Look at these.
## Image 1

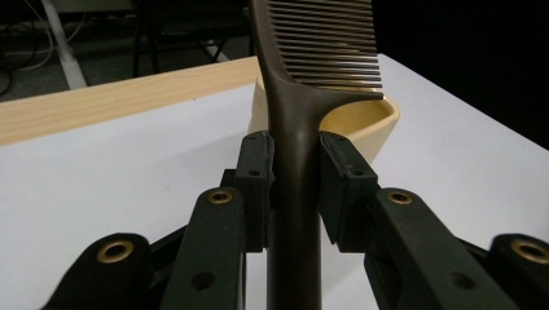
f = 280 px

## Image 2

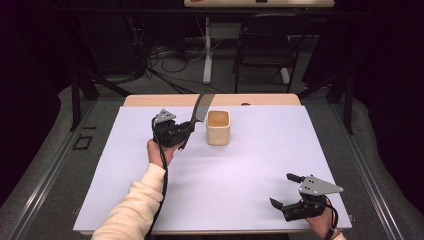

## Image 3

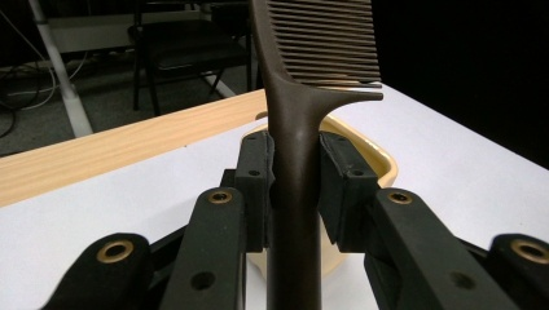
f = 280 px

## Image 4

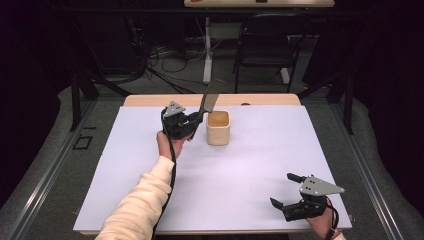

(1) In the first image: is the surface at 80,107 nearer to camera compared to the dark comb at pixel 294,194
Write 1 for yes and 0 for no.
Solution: 0
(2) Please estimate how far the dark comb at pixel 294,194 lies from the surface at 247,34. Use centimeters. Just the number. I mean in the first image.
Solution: 113.5
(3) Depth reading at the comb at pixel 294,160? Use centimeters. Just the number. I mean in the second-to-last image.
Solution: 10.3
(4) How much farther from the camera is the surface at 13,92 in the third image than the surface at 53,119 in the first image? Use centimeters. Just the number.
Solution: 110.0
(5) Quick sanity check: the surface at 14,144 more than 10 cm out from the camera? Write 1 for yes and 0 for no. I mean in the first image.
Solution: 1
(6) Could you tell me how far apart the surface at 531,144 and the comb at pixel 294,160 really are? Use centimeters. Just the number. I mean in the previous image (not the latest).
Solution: 97.4
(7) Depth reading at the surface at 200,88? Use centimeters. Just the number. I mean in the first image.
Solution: 38.9
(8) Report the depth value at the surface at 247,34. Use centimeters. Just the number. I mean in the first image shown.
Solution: 111.4
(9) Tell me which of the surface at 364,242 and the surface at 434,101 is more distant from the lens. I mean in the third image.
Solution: surface at 434,101
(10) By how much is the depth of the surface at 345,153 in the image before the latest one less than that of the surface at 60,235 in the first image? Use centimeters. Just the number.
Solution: 10.5
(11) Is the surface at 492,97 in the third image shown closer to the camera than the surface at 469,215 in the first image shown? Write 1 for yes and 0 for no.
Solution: 0
